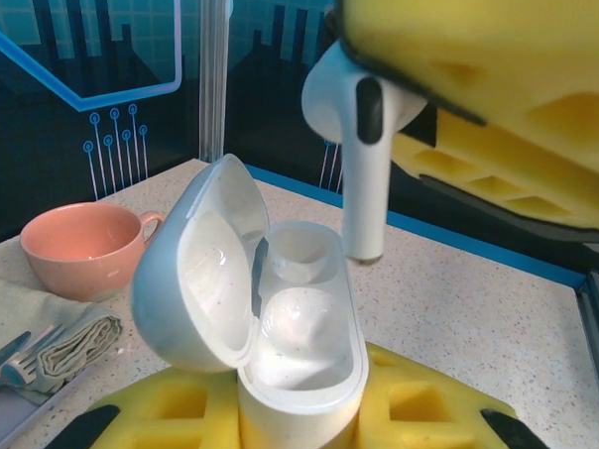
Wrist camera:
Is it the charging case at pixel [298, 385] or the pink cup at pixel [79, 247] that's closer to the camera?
charging case

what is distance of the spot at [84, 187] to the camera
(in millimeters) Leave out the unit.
587

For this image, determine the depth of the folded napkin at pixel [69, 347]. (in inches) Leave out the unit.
12.5

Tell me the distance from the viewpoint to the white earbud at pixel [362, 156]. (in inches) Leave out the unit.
2.0

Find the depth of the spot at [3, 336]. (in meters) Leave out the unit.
0.348

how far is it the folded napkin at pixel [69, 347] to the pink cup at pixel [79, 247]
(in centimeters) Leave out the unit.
16.4

